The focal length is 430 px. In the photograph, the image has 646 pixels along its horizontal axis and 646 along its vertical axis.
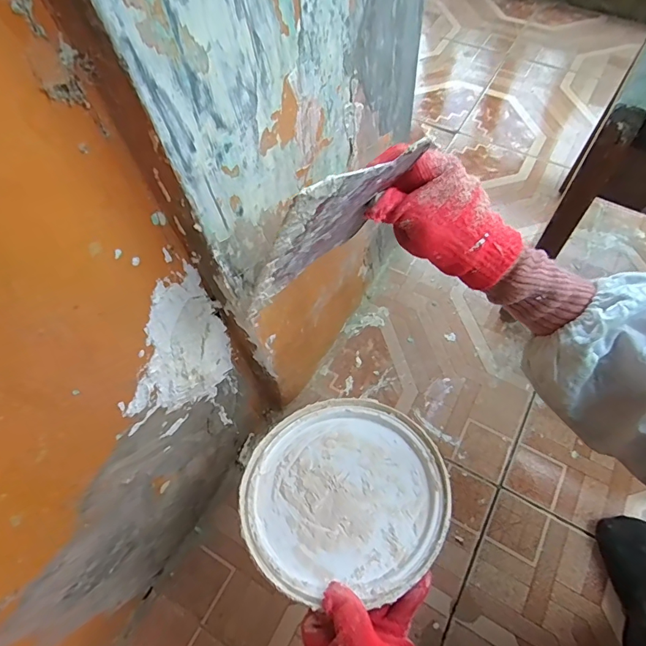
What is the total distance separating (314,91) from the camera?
0.979ft

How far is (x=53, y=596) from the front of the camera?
342mm

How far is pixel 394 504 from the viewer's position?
36.8 cm

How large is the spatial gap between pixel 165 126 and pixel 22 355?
0.139 m

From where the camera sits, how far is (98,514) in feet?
1.133

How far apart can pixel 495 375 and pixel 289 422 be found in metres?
0.329

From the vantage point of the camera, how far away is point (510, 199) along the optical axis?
77.7cm

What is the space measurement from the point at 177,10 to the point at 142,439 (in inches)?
11.79

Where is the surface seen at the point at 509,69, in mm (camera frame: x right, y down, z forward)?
(425, -578, 967)

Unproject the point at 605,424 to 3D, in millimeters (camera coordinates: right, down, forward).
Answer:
(227, 81, 342)

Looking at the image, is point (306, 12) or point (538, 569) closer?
point (306, 12)

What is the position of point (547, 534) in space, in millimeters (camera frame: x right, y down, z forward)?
(268, 252, 512)

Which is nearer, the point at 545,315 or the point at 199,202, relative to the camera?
the point at 199,202

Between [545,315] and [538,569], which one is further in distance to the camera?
[538,569]

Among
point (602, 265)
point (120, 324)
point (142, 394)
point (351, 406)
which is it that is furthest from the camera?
point (602, 265)

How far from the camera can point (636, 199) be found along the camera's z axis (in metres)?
0.392

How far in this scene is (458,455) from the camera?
0.560 m

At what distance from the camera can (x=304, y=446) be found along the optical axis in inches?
16.45

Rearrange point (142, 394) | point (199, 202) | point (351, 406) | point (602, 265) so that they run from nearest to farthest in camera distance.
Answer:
point (199, 202) < point (142, 394) < point (351, 406) < point (602, 265)

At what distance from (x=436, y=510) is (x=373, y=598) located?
0.082 meters

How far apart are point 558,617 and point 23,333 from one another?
0.576 m

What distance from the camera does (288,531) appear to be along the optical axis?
365 mm

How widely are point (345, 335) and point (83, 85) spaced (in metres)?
0.499
